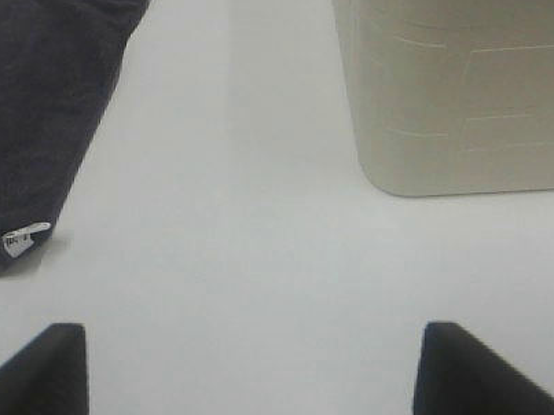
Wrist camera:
* **forward distance from the gripper tips along the gripper's axis to the small white tag near (24, 238):** 30 centimeters
* **fingertip-to-small white tag near (24, 238) lateral offset:** Left 14 centimeters
